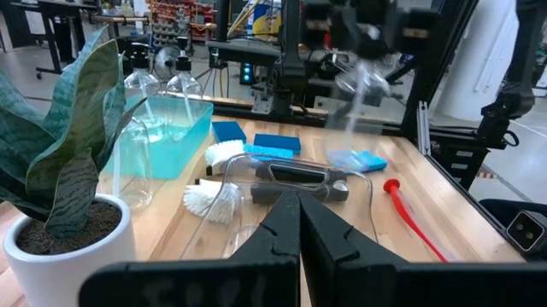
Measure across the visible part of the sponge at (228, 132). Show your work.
Real size ≈ 6.7 cm
Opposite edges: (214, 132), (243, 132)
Apparent size = 243 − 214 = 29 px
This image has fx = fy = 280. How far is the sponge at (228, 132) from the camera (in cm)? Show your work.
Distance from the camera = focal length × real size ÷ apparent size = 280 × 6.7 ÷ 29 = 64.7 cm
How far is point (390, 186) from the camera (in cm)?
51.3
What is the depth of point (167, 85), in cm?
49.5
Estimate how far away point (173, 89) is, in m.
0.500
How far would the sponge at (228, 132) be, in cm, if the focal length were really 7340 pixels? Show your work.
Distance from the camera = focal length × real size ÷ apparent size = 7340 × 6.7 ÷ 29 = 1695.8 cm
